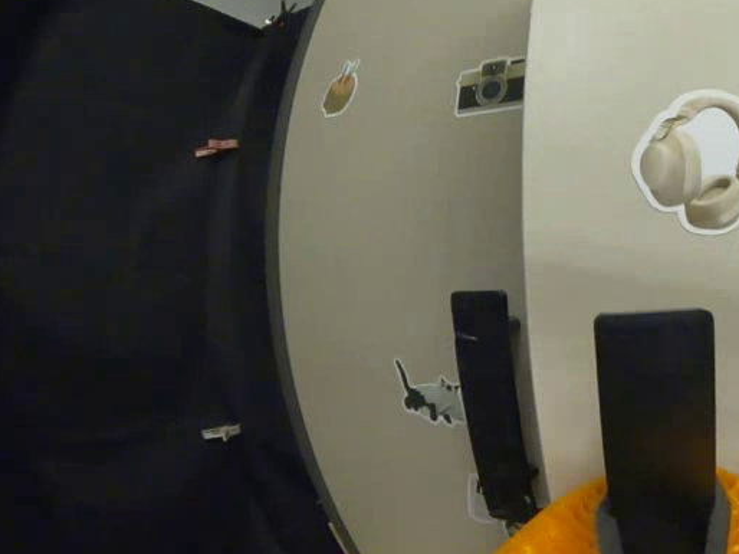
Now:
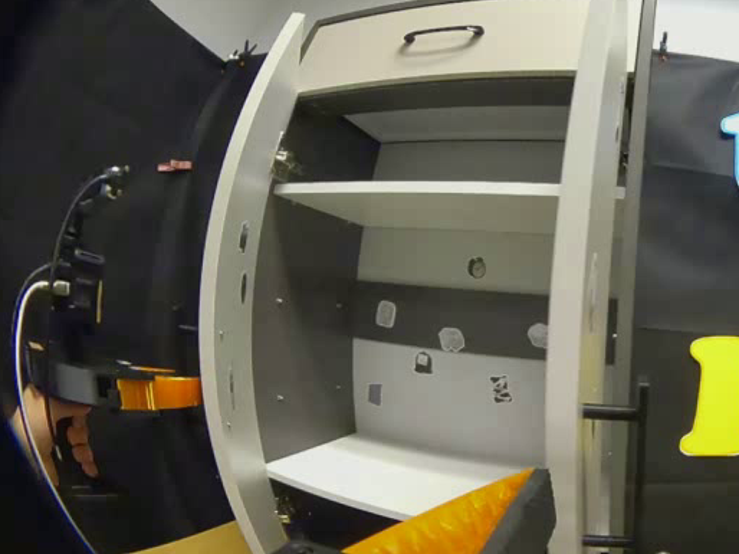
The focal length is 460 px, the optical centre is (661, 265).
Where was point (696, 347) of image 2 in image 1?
out of view
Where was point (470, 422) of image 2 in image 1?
hidden
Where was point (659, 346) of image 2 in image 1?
out of view
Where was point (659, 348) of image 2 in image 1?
out of view
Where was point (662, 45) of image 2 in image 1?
out of view
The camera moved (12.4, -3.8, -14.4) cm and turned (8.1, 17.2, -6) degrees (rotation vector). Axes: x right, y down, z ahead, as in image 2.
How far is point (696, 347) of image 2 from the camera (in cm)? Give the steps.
Match in image 1: out of view, so can't triangulate
Depth ≈ 89.1 cm
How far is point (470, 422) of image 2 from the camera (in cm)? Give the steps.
Match in image 1: hidden, so can't triangulate
Depth ≈ 65.3 cm
